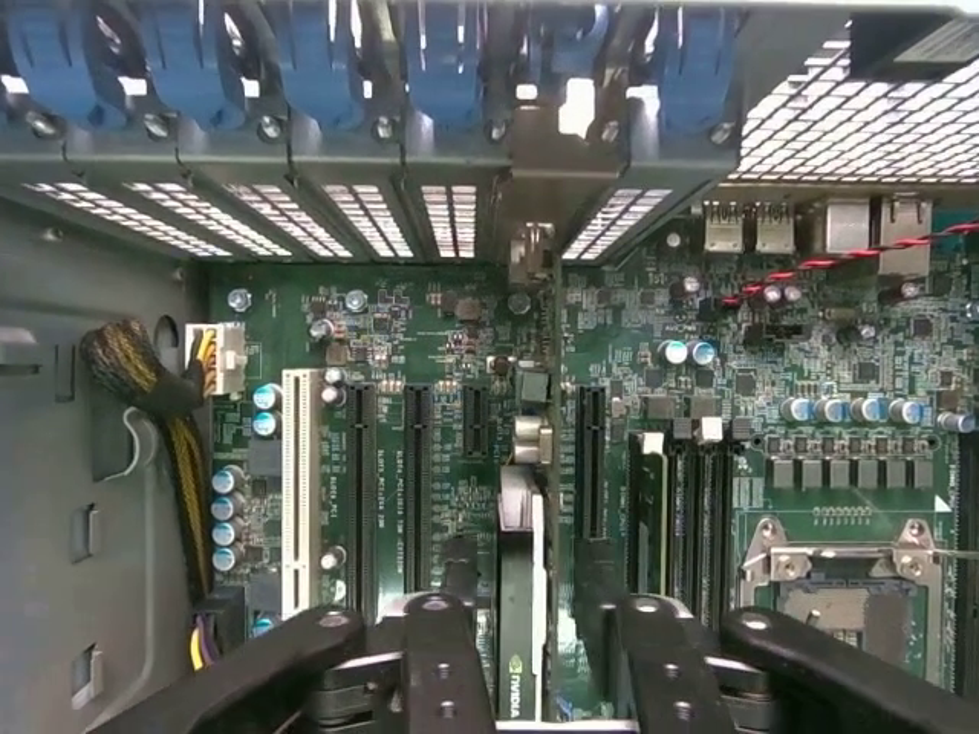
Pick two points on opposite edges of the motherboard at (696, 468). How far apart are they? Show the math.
True span ≈ 27.3 cm
Edge pixels: (214, 475), (962, 465)
Span in the image = √((962 − 214)² + (475 − 465)²) = 748 px
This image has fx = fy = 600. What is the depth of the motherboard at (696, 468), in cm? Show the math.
Distance = focal length × true span / span in the image = 600 × 27.3 / 748 = 21.9 cm
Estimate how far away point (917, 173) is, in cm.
17.5
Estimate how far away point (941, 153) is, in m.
0.157
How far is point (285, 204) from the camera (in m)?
0.137
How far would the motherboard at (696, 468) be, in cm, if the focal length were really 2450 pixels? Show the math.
Distance = focal length × true span / span in the image = 2450 × 27.3 / 748 = 89.4 cm
